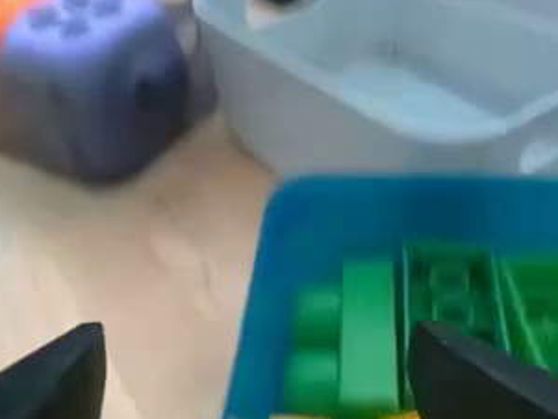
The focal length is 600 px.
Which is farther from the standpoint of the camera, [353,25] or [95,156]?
[353,25]

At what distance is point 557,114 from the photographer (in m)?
0.226

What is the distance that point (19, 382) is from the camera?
7.3cm

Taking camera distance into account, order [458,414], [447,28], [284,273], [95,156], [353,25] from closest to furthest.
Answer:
1. [458,414]
2. [284,273]
3. [95,156]
4. [447,28]
5. [353,25]

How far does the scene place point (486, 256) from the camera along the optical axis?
22.7cm

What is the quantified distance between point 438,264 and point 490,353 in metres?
0.140

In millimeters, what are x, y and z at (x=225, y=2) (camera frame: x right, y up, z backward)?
(-31, 115, -340)

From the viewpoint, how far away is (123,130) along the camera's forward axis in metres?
0.320

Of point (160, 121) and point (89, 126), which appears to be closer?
point (89, 126)

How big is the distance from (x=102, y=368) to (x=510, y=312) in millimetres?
154

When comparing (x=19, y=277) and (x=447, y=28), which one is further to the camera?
(x=447, y=28)

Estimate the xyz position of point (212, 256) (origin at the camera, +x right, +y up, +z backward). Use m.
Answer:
(-0.033, -0.023, -0.292)

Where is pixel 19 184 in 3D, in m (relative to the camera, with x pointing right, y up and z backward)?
(-0.158, 0.015, -0.347)

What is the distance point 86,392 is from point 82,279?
0.210 meters

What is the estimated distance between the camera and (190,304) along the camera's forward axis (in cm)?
26.9

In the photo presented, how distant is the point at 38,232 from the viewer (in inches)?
12.35

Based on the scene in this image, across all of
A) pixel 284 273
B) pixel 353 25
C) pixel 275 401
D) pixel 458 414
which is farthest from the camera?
pixel 353 25

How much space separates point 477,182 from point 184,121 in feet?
0.641

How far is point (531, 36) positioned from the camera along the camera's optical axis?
0.321 m

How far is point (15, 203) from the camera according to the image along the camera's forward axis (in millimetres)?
334

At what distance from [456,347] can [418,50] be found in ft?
1.054

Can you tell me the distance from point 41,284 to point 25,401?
0.233m

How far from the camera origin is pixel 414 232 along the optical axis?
0.232 metres
